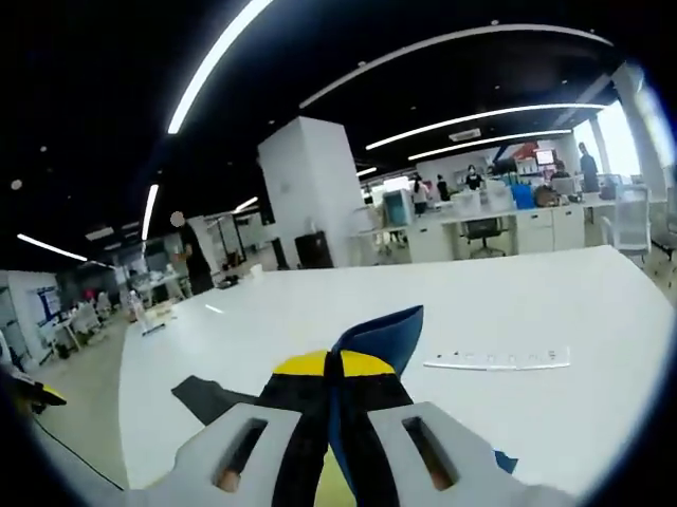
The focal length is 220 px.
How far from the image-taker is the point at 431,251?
2162 millimetres

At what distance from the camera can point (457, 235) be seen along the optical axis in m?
2.54

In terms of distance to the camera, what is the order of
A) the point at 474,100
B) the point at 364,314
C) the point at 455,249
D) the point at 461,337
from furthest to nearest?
the point at 474,100
the point at 455,249
the point at 364,314
the point at 461,337

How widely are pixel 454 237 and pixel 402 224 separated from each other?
73.3 centimetres

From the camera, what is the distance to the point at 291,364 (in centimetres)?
9.3

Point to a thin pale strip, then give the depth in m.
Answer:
(497, 360), 0.279 m

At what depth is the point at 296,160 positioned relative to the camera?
2897 mm

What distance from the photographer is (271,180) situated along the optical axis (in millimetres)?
3304

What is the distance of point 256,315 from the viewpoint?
2.693 ft

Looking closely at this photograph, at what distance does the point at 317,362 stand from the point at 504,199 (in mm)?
2379

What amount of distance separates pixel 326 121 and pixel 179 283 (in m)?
5.52

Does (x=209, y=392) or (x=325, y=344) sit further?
(x=325, y=344)

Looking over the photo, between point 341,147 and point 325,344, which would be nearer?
point 325,344

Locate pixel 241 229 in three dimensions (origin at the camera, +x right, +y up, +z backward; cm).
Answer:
(-239.1, 63.8, -546.0)

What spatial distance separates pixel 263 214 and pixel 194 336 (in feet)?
10.51

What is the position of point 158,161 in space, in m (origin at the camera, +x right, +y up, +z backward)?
(-2.827, 1.503, -2.543)

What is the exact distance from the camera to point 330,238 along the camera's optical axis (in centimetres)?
293.4

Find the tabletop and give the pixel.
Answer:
[529, 306]

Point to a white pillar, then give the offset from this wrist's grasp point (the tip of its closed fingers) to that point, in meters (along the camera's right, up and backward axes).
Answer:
(312, 190), offset (-0.294, 0.901, -2.759)

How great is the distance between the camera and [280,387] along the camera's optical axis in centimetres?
7.5
